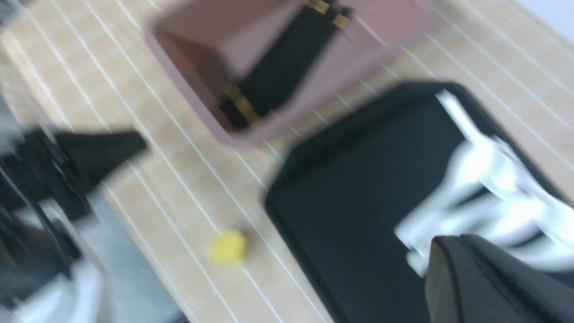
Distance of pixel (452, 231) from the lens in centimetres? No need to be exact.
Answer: 46 cm
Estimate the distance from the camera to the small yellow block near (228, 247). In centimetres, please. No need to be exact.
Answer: 46 cm
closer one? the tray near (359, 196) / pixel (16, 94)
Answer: The tray near (359, 196)
